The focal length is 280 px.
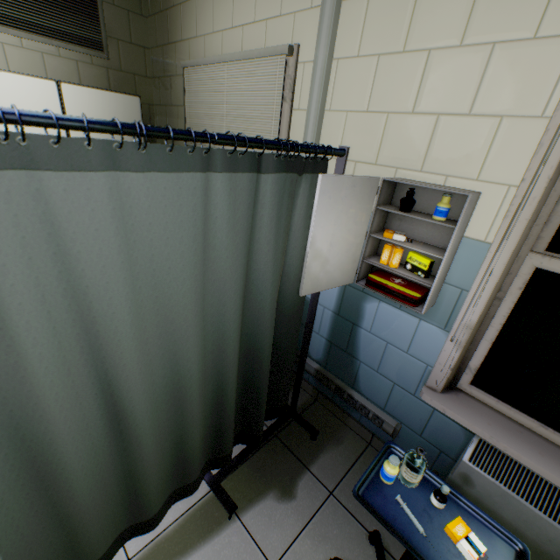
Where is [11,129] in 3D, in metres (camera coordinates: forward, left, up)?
(2.04, 1.95, 1.10)

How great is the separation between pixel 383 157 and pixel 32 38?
3036 millimetres

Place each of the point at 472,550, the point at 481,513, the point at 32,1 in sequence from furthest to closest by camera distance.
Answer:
the point at 32,1, the point at 481,513, the point at 472,550

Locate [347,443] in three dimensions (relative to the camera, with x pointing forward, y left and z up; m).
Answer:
(2.05, -0.50, -1.19)

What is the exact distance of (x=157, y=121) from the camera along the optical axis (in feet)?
10.3

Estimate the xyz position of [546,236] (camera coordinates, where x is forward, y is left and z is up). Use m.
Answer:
(1.26, -1.20, 0.19)

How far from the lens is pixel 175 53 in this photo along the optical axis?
2.61 m

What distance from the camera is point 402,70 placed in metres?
1.36

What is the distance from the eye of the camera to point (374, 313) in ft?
5.87

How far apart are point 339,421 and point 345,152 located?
1.93 m

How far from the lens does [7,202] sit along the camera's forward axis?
56 centimetres

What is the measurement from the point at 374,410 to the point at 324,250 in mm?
1254

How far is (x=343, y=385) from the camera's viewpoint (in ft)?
6.87

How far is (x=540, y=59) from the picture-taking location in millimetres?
1037

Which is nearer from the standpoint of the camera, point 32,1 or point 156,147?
point 156,147

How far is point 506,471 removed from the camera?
4.57 ft

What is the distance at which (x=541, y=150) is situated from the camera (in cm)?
108

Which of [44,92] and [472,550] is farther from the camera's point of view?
[44,92]

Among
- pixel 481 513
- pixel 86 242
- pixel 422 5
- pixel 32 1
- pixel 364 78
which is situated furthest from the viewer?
pixel 32 1

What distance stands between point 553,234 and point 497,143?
0.48 metres

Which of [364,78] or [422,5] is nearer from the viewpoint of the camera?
[422,5]

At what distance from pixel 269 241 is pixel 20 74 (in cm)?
233

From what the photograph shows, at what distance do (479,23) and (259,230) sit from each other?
1217 millimetres
